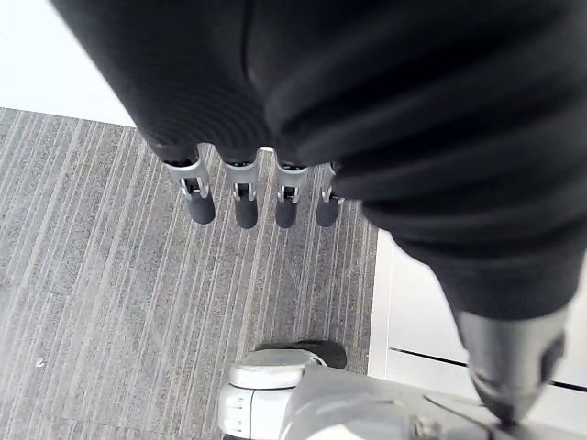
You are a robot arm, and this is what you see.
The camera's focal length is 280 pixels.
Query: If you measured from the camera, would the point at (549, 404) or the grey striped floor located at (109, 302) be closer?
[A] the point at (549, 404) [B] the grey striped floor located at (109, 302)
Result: [A]
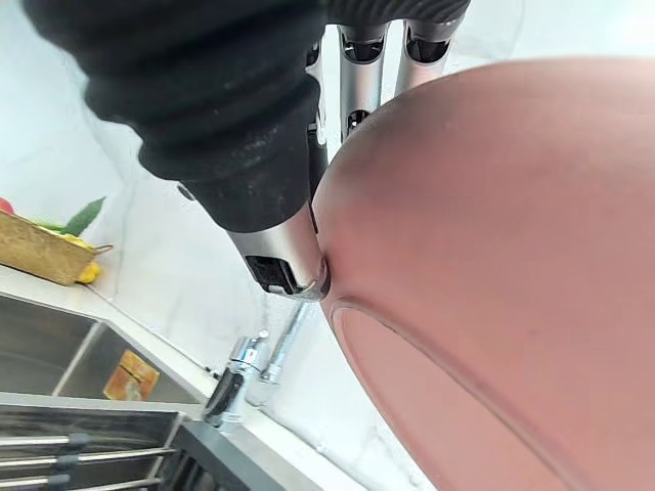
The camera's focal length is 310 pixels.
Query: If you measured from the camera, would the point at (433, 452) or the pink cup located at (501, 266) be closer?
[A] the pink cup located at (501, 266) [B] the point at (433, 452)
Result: [A]
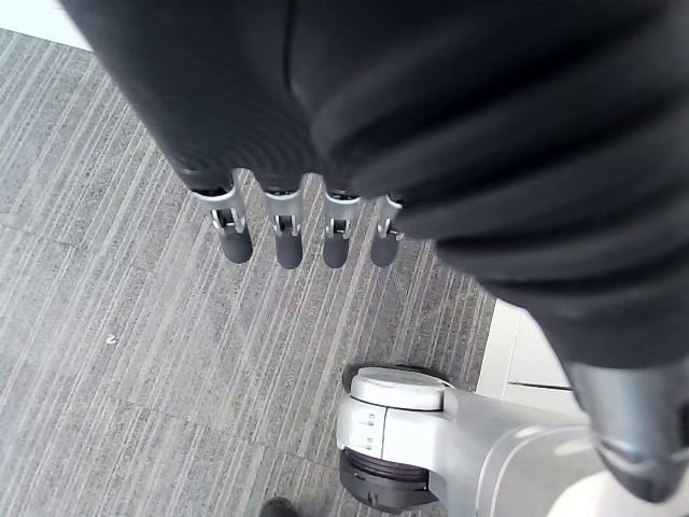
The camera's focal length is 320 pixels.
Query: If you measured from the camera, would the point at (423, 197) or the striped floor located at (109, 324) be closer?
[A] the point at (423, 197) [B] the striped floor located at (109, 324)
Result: [A]
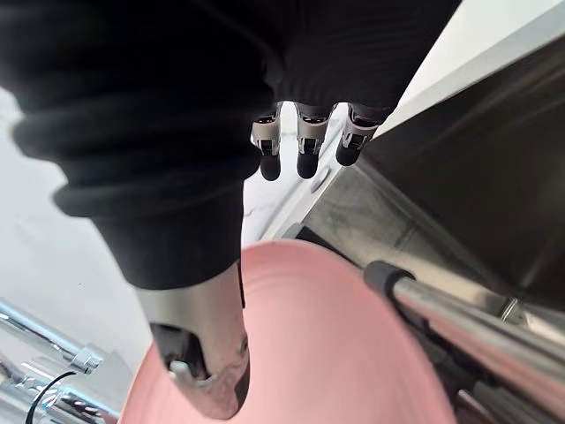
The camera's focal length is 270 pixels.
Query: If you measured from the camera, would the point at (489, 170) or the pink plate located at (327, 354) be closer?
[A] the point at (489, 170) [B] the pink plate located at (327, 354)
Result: [A]
